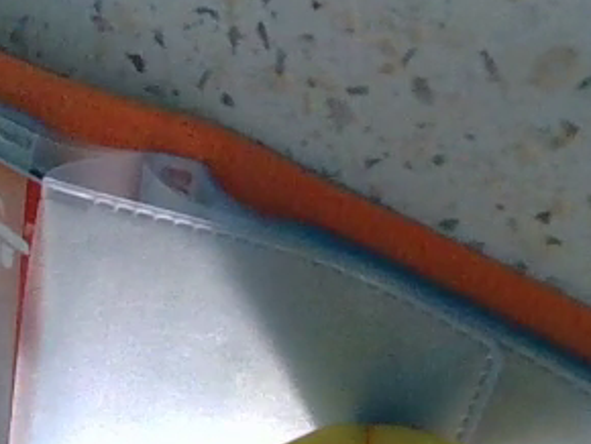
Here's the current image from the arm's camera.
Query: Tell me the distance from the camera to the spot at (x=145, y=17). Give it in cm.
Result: 9.4 cm
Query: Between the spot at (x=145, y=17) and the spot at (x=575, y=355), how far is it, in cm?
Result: 6.1 cm
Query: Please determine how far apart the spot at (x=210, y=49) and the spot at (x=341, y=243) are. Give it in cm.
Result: 2.6 cm
